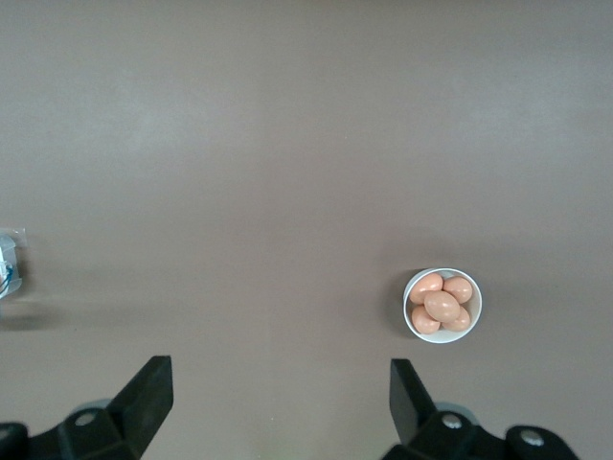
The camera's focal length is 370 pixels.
Q: The bowl: how wide? A rough figure will do.
A: It measures about 12 centimetres.
Q: What's the spatial distance between the bowl at (443, 335) and the egg at (431, 282)? A rough figure will do.
A: 9 centimetres or so.
Q: how far away is the egg at (431, 282) from the camera in this shot
A rough figure will do.
A: 55 centimetres from the camera.
